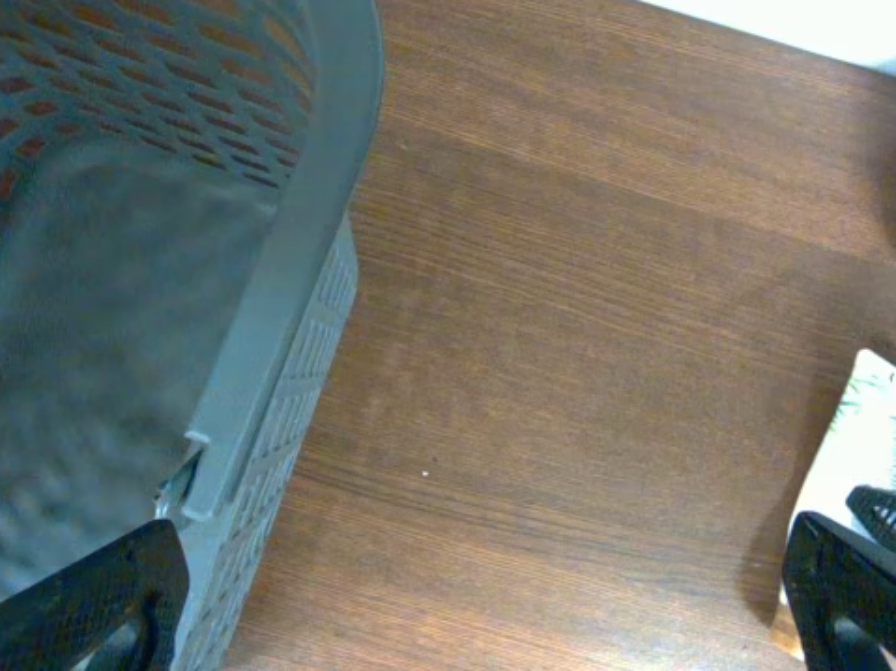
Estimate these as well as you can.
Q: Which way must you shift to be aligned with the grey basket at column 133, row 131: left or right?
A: left
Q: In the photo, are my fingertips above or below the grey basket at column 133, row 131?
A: below
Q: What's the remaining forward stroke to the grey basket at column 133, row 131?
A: 13.4 in
